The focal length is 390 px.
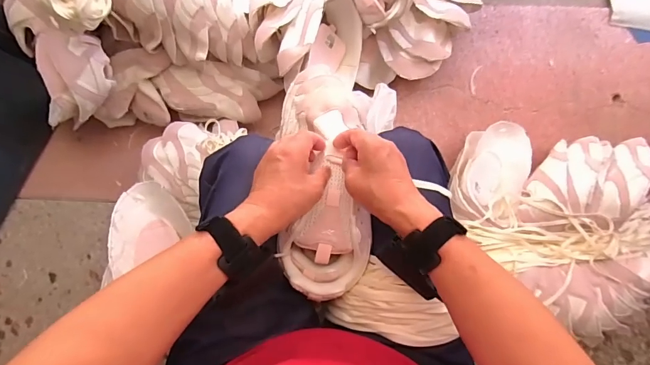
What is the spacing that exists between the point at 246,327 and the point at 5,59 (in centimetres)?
74.4

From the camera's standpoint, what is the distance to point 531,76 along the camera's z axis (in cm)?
90.7

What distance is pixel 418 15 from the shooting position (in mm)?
812

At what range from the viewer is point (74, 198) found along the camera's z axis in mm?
905

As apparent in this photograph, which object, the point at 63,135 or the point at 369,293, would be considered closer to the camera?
the point at 369,293

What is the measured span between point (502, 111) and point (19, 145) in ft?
3.527

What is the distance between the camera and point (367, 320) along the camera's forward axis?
434 mm

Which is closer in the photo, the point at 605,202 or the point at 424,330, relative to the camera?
the point at 424,330

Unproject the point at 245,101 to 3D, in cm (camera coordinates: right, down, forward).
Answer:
(-16.7, -17.0, 81.3)

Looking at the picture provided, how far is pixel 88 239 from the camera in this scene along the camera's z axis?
89.0cm

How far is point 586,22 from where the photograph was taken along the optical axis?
918mm

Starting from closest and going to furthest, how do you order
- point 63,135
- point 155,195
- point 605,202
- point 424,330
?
point 424,330
point 155,195
point 605,202
point 63,135

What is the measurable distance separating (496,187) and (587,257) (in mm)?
207

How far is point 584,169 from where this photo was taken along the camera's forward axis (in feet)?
2.444

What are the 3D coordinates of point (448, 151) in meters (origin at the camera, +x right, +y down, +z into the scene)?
(0.286, -0.072, 0.891)

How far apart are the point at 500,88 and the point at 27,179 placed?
111.6cm

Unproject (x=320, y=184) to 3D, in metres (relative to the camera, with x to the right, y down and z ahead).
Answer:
(-0.004, 0.002, 0.395)

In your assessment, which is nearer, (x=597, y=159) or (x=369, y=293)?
(x=369, y=293)

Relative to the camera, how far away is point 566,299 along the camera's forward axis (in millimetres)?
703

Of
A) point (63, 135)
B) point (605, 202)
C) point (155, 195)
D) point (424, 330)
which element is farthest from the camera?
point (63, 135)

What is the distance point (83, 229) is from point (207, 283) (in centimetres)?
73.8

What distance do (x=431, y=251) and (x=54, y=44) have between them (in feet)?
2.332

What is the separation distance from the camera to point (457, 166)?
2.597 ft
